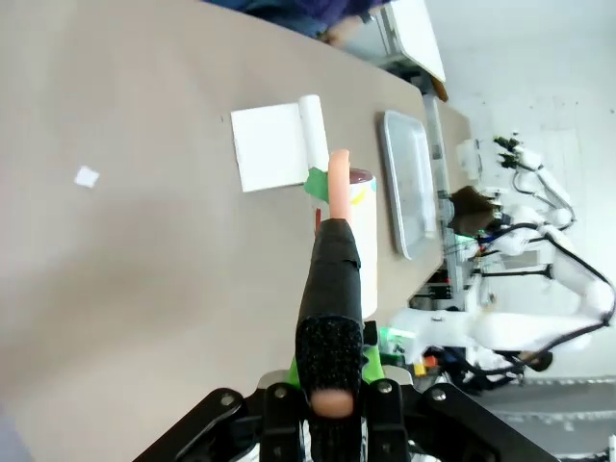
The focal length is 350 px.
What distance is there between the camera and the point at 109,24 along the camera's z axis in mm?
272

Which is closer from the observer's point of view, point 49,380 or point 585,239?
point 49,380

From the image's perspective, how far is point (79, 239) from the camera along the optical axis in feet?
0.856

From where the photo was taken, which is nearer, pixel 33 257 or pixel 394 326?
pixel 33 257

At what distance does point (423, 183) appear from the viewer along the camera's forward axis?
0.992m

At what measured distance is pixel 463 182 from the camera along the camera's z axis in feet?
7.640

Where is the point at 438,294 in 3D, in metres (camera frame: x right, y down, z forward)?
(0.856, 0.389, 2.209)

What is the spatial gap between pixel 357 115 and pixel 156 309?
1.799ft

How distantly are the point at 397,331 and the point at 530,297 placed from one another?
3020 mm

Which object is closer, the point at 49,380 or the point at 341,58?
the point at 49,380

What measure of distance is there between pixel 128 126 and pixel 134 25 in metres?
0.120

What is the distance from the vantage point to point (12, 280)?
206 millimetres

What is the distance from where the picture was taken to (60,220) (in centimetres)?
24.6

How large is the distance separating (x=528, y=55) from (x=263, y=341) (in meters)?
3.927

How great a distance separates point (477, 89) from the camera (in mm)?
3294

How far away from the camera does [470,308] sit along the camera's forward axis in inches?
85.17

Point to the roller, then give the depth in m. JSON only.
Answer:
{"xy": [345, 231], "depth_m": 0.154}

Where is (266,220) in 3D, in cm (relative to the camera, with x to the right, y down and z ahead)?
(-5.8, -2.0, 46.0)
